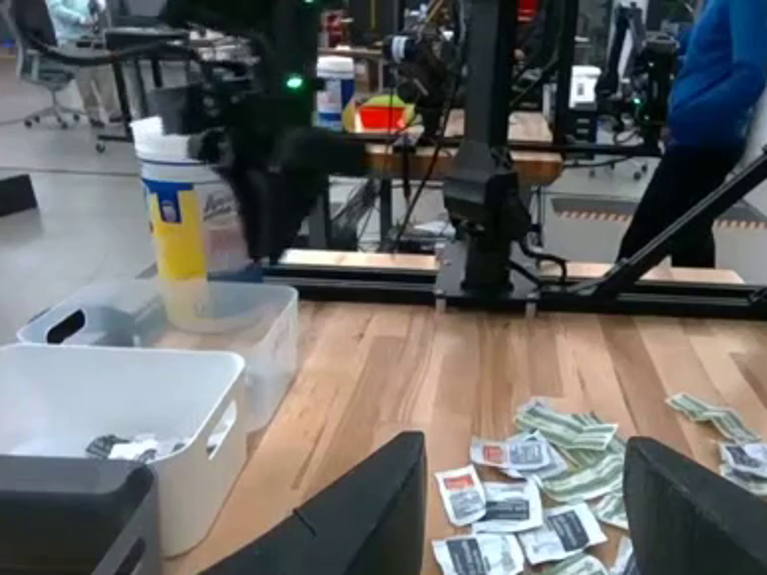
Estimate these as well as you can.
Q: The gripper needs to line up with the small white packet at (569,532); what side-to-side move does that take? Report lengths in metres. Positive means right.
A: +0.050
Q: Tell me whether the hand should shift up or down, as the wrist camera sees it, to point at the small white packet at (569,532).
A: down
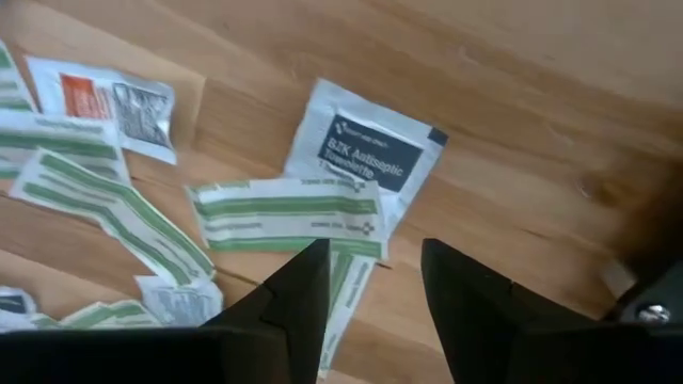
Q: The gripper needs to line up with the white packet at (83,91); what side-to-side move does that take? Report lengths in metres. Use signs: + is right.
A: -0.114
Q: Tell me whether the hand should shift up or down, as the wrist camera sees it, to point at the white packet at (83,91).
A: up
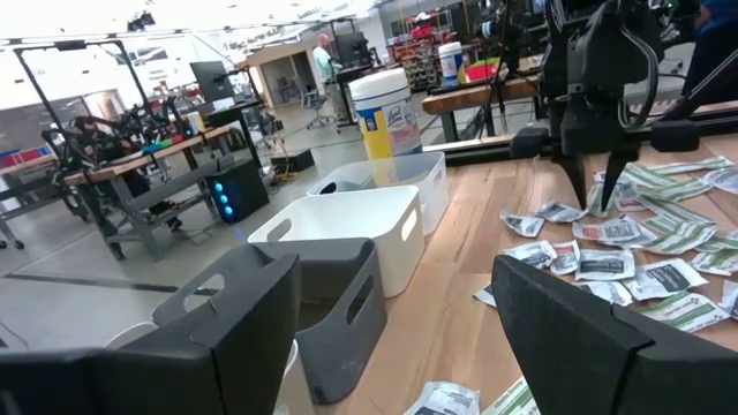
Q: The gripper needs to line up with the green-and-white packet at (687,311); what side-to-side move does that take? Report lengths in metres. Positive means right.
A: +0.240
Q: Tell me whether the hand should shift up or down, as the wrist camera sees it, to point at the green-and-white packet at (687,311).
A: down
